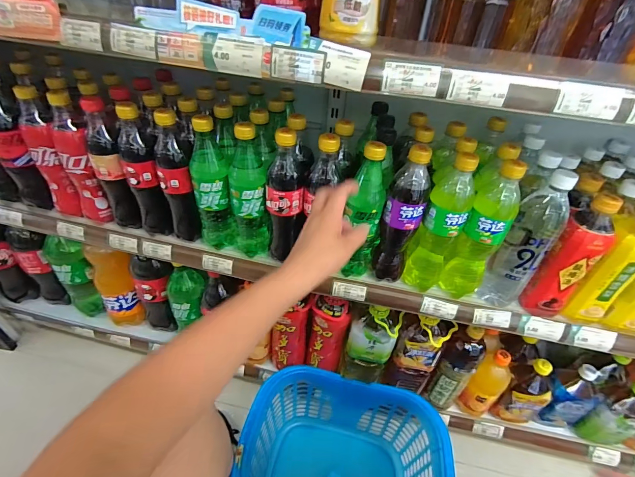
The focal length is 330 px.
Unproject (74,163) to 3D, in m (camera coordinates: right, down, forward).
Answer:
(-0.411, -0.126, 0.557)

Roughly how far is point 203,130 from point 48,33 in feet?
0.673

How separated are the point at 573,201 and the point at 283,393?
70.0 cm

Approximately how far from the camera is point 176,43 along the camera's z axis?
0.382m

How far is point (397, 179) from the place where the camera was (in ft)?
1.587

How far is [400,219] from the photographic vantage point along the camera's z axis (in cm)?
49.5

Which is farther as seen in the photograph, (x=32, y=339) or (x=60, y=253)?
(x=32, y=339)

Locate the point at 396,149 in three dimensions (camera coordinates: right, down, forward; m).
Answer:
(0.144, -0.162, 0.600)

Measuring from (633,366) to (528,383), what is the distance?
260 millimetres

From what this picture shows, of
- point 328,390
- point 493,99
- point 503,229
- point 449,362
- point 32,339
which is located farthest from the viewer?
point 32,339

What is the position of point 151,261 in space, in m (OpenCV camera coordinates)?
(-0.377, 0.053, 0.750)

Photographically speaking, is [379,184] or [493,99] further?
[379,184]

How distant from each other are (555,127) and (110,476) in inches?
30.46

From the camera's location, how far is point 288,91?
606mm

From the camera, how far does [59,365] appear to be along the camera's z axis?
4.194 feet

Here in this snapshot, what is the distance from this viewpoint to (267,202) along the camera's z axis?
52.7 centimetres

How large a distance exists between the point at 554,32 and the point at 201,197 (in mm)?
499

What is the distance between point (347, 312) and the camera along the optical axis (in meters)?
0.688

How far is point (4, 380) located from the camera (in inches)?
44.30

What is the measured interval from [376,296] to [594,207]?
346 mm

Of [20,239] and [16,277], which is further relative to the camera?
[16,277]

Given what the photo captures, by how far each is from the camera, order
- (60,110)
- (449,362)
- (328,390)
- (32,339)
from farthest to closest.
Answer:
(32,339) → (328,390) → (449,362) → (60,110)

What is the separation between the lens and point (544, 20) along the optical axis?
334 mm
